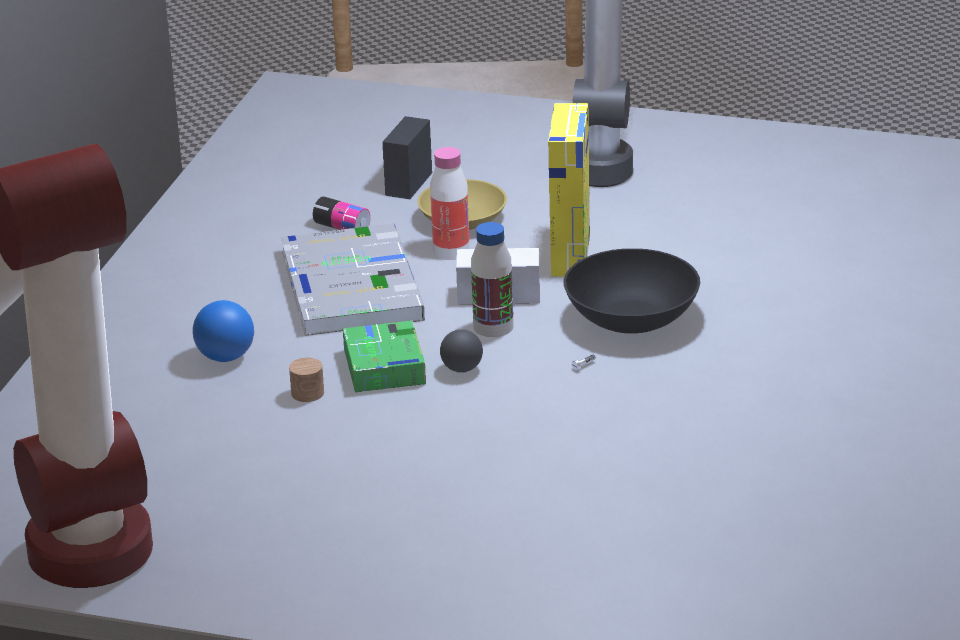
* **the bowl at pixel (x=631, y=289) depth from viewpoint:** 3.0 m
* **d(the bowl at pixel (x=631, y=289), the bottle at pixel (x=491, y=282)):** 0.2 m
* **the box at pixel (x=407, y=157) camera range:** 3.2 m
